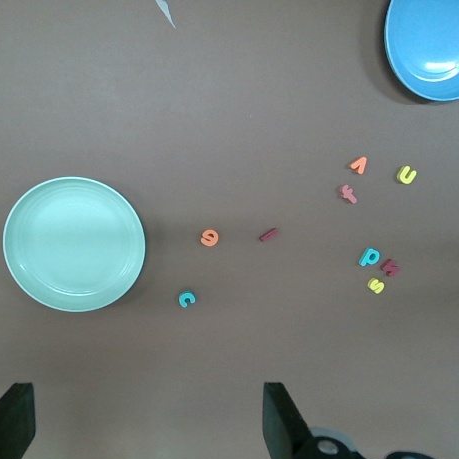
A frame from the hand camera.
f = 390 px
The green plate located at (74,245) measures 19.7 cm across.
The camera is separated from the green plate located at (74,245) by 57.1 cm.
